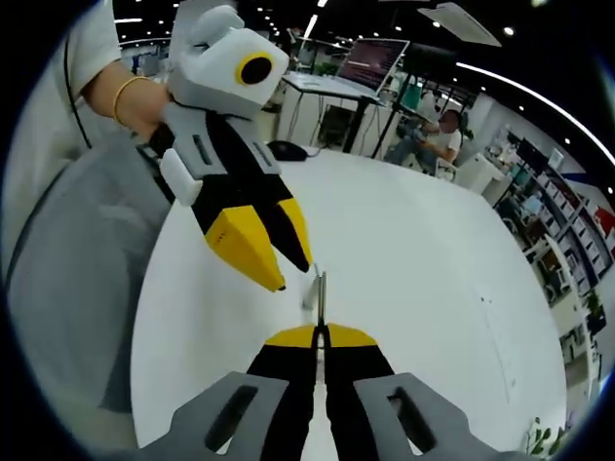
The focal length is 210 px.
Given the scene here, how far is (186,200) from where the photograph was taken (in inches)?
3.60

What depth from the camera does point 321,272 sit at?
0.273 metres

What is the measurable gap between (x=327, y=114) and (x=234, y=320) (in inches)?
89.12

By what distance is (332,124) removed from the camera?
2.091 m

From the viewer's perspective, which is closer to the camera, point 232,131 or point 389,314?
point 232,131

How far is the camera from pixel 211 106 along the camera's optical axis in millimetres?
112

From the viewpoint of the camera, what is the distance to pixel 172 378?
13.5cm

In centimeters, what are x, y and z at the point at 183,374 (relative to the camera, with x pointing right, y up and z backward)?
(-12.9, -14.5, -14.4)

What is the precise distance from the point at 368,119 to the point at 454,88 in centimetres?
492.5

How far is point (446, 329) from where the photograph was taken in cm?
24.1

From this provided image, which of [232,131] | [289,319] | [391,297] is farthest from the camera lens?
[391,297]

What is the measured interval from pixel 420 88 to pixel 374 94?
4.350 feet

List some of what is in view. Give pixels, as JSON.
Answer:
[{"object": "cotter pin", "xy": [321, 293]}]

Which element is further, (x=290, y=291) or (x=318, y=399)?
(x=290, y=291)

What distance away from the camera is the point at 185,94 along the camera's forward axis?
0.293ft

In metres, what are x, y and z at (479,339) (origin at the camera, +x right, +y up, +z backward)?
(0.301, -0.193, -0.231)

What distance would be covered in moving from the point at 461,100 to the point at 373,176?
6.307 metres

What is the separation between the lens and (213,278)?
0.758 ft
